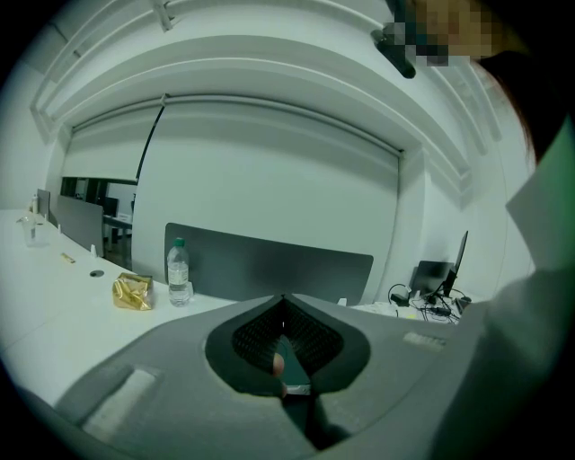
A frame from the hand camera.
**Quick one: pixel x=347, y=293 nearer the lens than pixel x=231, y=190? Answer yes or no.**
yes

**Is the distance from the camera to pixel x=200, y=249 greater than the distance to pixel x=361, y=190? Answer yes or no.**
no

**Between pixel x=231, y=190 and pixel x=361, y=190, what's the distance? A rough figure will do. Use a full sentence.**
A straight line from pixel x=231, y=190 to pixel x=361, y=190 would be 78 cm long.

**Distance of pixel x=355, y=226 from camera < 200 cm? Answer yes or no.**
yes

